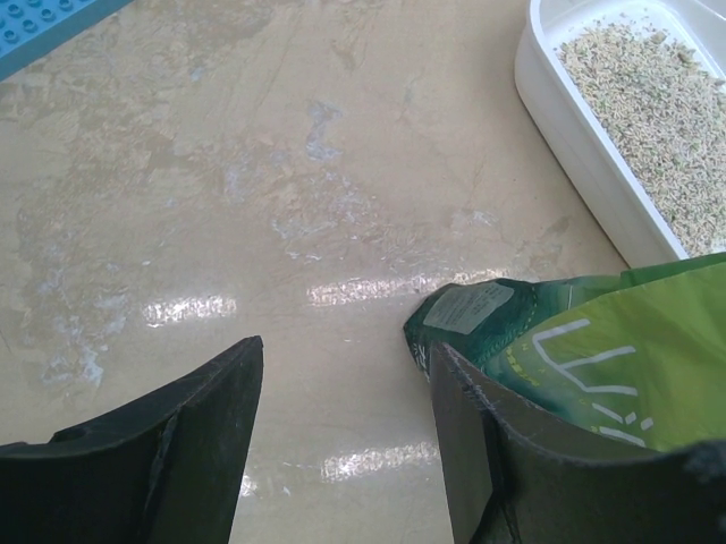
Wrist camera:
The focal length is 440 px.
What's the depth to the spot at (230, 181)? 371 mm
Would you say the spot at (379, 424) sits under 700 mm away from the camera? Return a boolean. True
Depth reading at the spot at (98, 365)? 330 mm
distance from camera to the spot at (250, 526)? 329 mm
